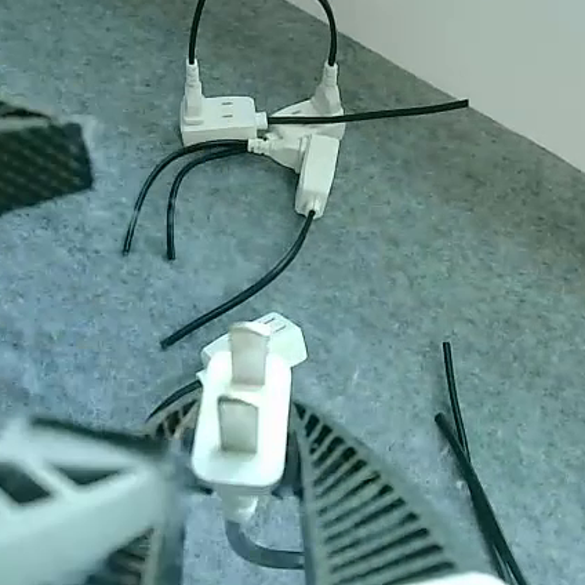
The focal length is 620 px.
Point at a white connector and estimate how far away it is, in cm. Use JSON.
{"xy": [209, 119], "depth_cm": 39.8}
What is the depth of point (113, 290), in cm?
34.6
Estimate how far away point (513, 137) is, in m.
0.476
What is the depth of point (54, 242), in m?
0.356
